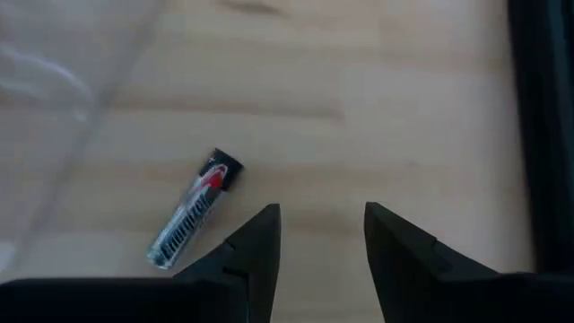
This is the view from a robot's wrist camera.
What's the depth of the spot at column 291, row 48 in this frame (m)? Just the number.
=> 0.134
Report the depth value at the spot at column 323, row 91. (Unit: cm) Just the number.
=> 13.4
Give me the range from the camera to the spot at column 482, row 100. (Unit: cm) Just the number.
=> 14.2
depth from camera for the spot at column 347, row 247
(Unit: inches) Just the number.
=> 5.0
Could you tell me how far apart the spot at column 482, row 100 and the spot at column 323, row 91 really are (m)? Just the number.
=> 0.080
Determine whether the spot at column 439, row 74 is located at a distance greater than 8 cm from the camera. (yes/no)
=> Yes
